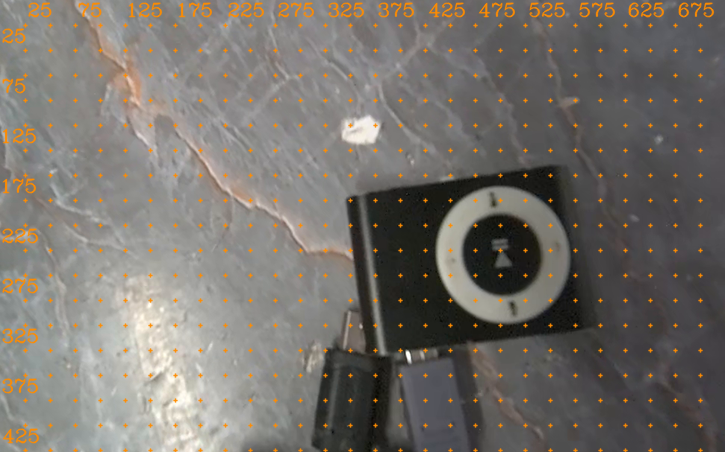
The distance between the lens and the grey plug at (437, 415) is 9.7 cm.
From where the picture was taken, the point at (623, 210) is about 10.9 cm away.
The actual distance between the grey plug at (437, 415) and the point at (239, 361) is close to 4.1 cm.
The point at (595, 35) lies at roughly 11.3 cm from the camera.
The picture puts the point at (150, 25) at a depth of 11.2 cm.
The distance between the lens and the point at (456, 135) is 11.0 cm.
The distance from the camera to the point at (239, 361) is 10.2 cm.
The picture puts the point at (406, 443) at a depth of 10.0 cm.
